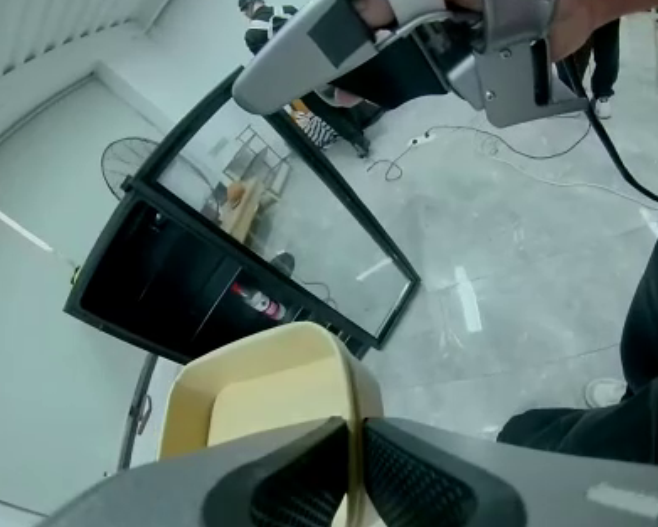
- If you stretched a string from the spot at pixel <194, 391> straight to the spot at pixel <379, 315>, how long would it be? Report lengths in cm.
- ~94.2 cm
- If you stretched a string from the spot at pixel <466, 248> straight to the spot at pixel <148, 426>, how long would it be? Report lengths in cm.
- ~233.1 cm
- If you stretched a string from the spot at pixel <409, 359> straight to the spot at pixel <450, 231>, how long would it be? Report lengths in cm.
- ~66.8 cm
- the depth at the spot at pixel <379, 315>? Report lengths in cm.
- 106.1 cm, roughly.
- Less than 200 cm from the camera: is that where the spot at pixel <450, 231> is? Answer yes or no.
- yes
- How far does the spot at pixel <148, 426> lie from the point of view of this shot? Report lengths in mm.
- 1410 mm.
